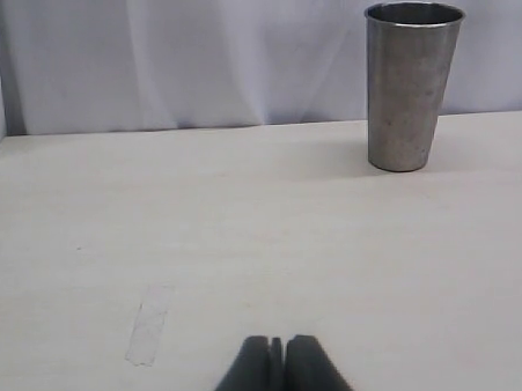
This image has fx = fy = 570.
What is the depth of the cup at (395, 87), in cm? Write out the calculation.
Actual span: about 7.2 cm
Edges: (366, 87), (446, 87)
Apparent span = 446 - 366 = 80 px
Distance = focal length * actual span / apparent span = 570 * 7.2 / 80 = 51.3 cm
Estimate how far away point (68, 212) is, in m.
0.51
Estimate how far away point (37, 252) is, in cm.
45.3
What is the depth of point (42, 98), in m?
0.62
